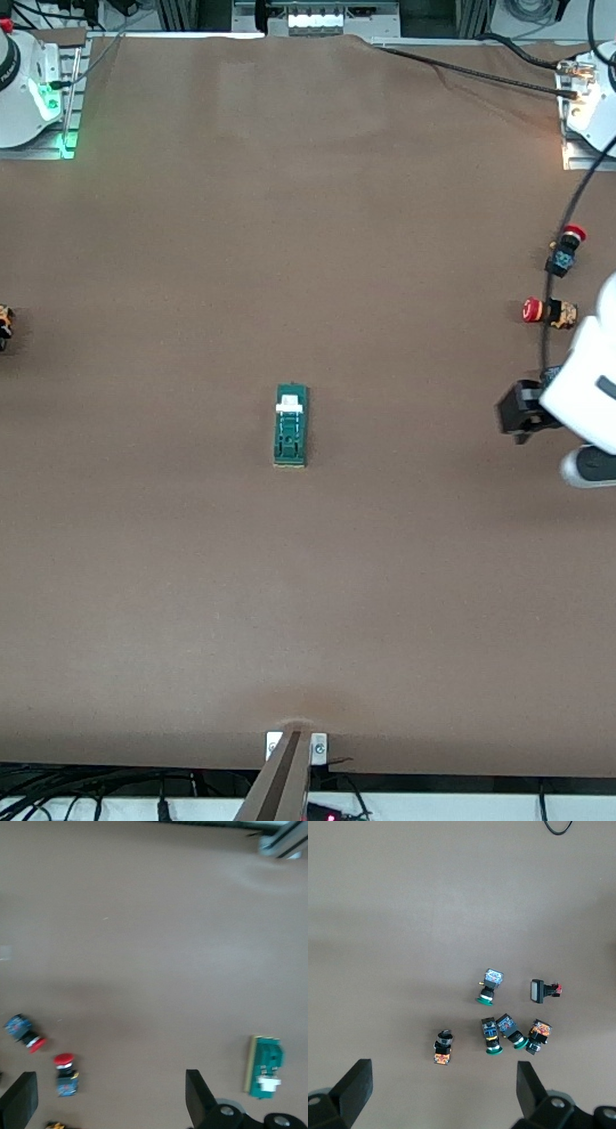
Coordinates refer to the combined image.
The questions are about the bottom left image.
Prompt: From the fingertips, how far forward (along the gripper axis) is the load switch located at (263, 1065) in cm? Round it. Just the number.
Response: 30

Prompt: Operator question: is the load switch located at (263, 1065) on the right of the gripper? Yes or no?
Response: Yes

